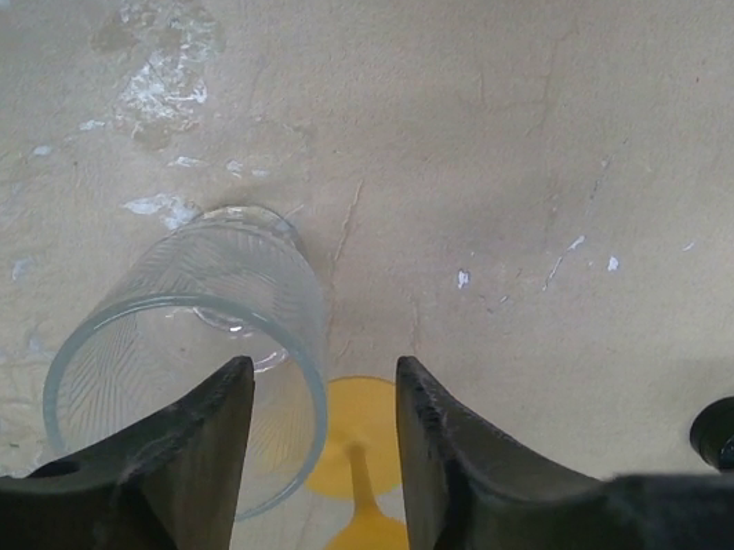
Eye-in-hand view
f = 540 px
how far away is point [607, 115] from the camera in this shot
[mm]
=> 227 mm
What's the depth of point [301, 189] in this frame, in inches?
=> 8.9 in
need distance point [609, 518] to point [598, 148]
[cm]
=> 22.3 cm
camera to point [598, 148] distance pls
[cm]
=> 23.2 cm
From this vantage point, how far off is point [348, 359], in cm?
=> 25.7 cm
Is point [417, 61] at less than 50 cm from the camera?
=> Yes
